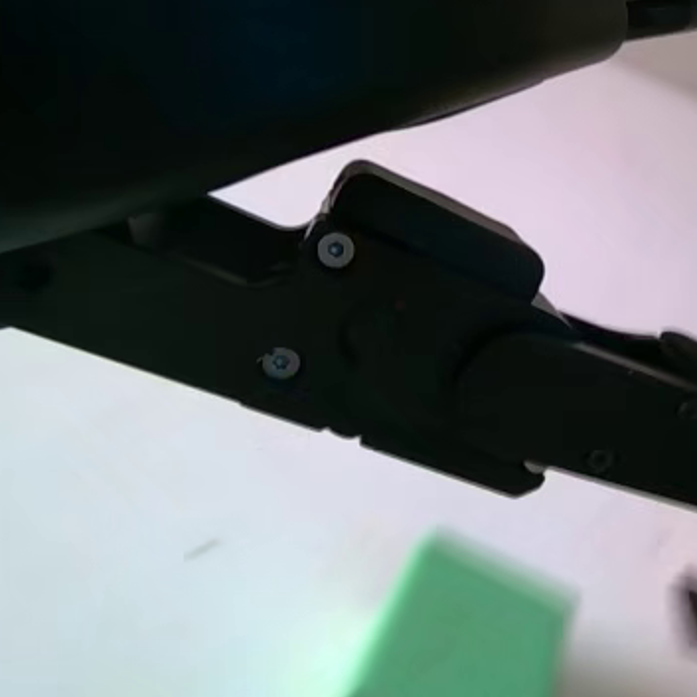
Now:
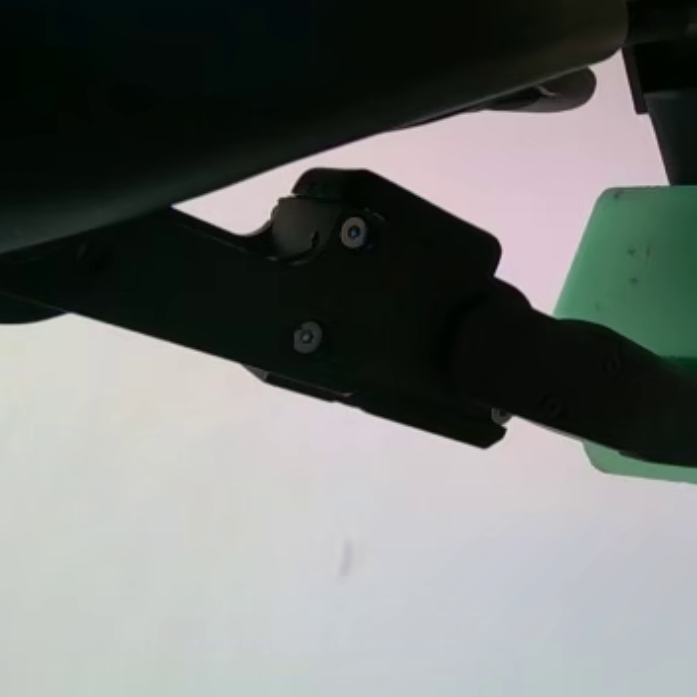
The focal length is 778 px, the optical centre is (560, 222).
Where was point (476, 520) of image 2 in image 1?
[352, 505]
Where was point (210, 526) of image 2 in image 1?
[113, 468]
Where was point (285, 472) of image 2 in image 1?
[189, 430]
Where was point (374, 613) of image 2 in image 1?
[247, 572]
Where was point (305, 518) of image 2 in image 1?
[200, 476]
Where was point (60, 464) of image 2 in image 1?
out of view
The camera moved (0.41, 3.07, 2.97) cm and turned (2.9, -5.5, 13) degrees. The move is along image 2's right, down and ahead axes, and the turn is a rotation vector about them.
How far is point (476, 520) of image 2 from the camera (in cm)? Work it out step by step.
In image 1: (352, 505)
Lens distortion: small
Without the rotation = (352, 505) rotated by (-2.9, 5.5, -13) degrees = (499, 577)
Shift in y = 577 − 520 = 57 px
Pixels from centre = 577 − 222 = 355 px
Depth = (focal length × move down − pixels from centre × move ahead) ÷ shift = (778 × 3.07 − 355 × 2.97) ÷ 57 = (2388.46 − 1054.35) ÷ 57 = 1334.11 ÷ 57 = 23.4 cm
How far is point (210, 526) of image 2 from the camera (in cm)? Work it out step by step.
In image 1: (113, 468)
Lens distortion: small
Without the rotation = (113, 468) rotated by (-2.9, 5.5, -13) degrees = (267, 584)
Shift in y = 584 − 526 = 58 px
Pixels from centre = 584 − 222 = 362 px
Depth = (focal length × move down − pixels from centre × move ahead) ÷ shift = (778 × 3.07 − 362 × 2.97) ÷ 58 = (2388.46 − 1075.14) ÷ 58 = 1313.32 ÷ 58 = 22.6 cm
